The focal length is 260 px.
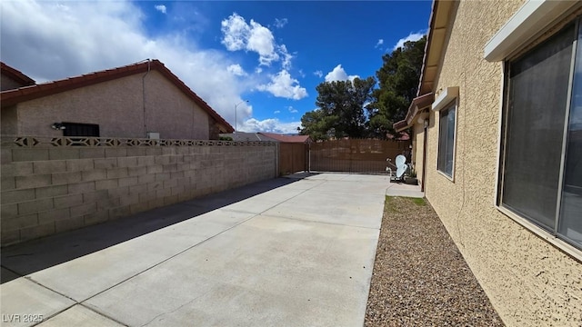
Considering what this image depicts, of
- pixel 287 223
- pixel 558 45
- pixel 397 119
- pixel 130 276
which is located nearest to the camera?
pixel 558 45

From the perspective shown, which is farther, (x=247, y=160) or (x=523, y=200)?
(x=247, y=160)

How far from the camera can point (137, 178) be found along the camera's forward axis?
7020 millimetres

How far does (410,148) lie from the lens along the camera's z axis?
16.7 meters

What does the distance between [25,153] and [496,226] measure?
24.3 ft

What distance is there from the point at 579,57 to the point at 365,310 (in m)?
2.83

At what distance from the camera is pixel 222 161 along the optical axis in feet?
34.3

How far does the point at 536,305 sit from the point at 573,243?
73cm

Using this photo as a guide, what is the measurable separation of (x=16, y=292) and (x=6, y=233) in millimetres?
2089

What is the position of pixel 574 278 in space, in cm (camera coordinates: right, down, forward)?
(184, 75, 171)

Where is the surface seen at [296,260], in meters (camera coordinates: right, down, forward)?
(0.09, 1.55, 4.23)

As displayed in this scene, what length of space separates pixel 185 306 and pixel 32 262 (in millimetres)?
2968

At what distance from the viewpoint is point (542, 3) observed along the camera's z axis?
1899mm

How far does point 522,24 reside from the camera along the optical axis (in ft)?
7.34

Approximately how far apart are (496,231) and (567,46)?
6.30ft

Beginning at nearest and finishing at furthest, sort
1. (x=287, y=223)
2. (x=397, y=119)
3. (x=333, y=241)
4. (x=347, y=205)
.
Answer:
(x=333, y=241)
(x=287, y=223)
(x=347, y=205)
(x=397, y=119)

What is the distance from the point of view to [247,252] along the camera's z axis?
4.53 meters

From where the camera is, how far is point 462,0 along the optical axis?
4.86m

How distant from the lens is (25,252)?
175 inches

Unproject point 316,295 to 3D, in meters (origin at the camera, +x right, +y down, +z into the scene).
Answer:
(0.32, 1.62, 3.23)

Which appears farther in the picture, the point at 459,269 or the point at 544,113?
the point at 459,269

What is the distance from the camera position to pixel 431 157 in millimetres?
7961
